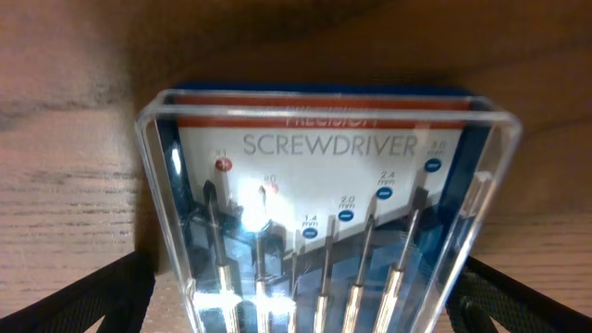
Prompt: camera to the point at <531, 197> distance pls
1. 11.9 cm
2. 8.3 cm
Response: 2

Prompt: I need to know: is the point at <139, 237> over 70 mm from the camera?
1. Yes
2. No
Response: 1

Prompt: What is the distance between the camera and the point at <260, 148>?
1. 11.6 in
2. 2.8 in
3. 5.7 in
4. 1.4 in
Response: 2

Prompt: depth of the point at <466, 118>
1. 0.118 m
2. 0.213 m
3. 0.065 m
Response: 3

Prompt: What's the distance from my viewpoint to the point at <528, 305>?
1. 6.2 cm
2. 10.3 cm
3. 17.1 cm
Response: 1

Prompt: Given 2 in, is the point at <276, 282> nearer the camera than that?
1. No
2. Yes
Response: 1

